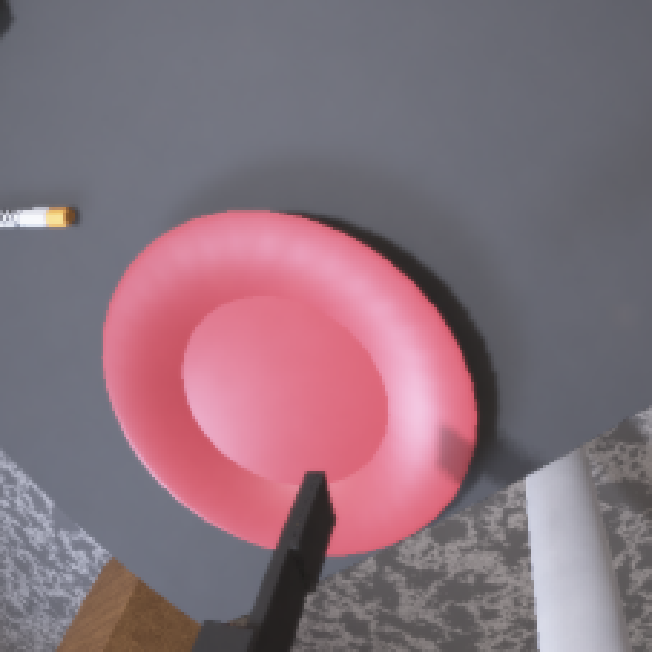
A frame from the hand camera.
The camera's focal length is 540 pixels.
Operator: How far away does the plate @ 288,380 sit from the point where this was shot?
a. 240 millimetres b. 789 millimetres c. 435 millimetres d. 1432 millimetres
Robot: a
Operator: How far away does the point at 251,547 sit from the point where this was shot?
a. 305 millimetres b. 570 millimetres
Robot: a
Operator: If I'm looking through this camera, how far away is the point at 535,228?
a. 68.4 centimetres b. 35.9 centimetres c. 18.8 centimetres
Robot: c
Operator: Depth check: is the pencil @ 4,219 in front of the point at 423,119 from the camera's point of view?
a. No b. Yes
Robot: a
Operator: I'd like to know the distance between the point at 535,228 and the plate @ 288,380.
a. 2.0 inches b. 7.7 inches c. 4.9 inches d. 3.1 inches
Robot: c
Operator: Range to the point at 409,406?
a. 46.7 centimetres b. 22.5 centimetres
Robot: b
